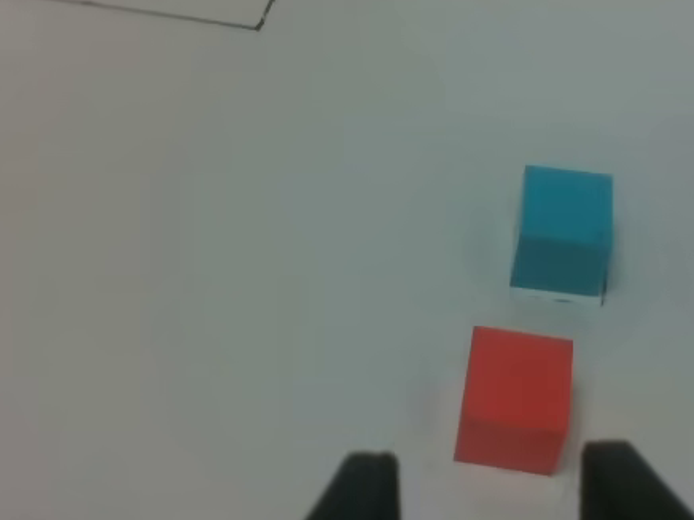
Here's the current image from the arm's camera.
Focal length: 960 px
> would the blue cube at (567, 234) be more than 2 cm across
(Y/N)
Y
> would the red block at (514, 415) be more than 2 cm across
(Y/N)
Y
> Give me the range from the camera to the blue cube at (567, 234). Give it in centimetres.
39.9
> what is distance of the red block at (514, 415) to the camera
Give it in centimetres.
34.2
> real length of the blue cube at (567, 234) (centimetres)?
5.6
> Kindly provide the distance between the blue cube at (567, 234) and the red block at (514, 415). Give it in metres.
0.091
